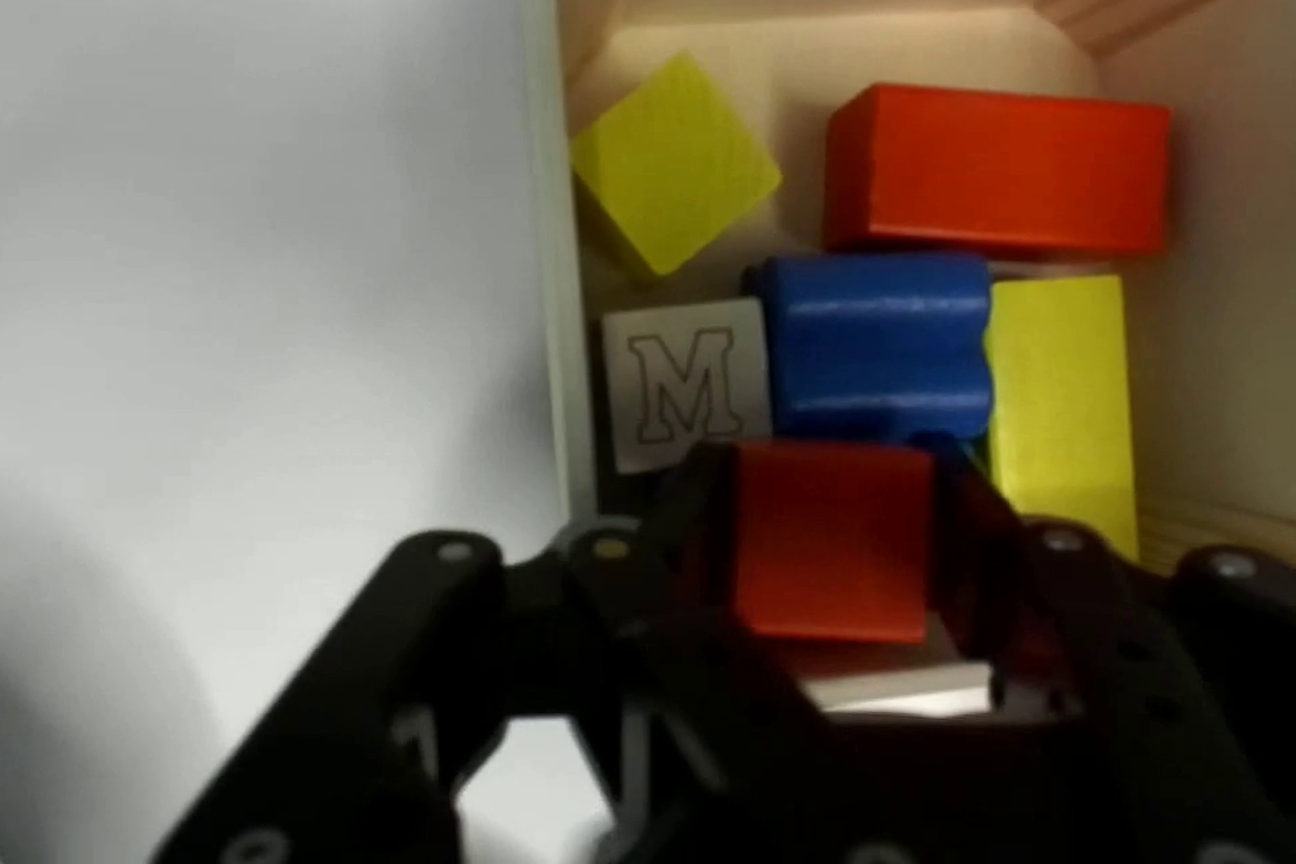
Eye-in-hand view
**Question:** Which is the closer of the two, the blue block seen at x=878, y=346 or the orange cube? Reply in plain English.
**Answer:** The orange cube is closer.

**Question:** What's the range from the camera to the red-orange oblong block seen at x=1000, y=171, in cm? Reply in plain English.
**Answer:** Depth: 19.0 centimeters.

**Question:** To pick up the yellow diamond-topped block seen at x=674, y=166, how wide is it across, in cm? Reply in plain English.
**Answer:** Maybe 3.6 centimeters.

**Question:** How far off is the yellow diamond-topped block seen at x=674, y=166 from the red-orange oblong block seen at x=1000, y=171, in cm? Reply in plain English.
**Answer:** Estimated: 6.3 centimeters.

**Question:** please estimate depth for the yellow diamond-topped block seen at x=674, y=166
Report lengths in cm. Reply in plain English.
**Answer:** The yellow diamond-topped block seen at x=674, y=166 sits about 19.0 centimeters away.

